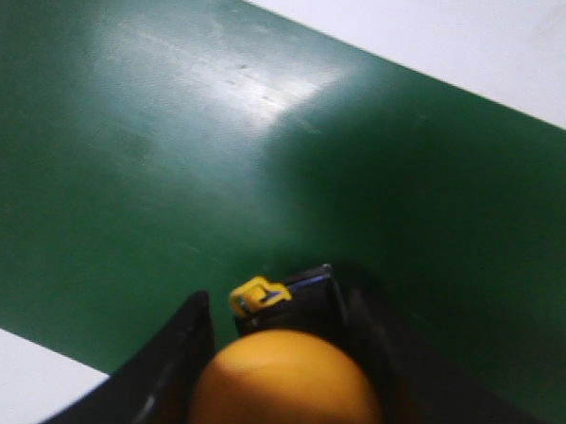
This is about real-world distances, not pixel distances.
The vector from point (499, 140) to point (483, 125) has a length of eight millimetres.
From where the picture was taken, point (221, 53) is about one hundred sixty-four millimetres away.
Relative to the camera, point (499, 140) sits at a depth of one hundred sixty-two millimetres.
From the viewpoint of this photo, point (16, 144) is one hundred seventy-four millimetres away.
